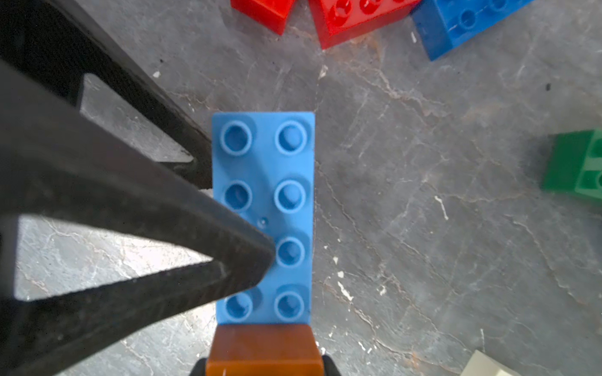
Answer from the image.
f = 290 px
Guess how far the blue brick located at (477,0) is from the lens.
a. 32 cm b. 16 cm
=> b. 16 cm
How far is pixel (49,11) from me, looking through this camera?
a. 8 cm b. 15 cm c. 4 cm
=> a. 8 cm
How distant is pixel (310,142) from the blue brick located at (477,0)?
a. 13 cm b. 27 cm
=> a. 13 cm
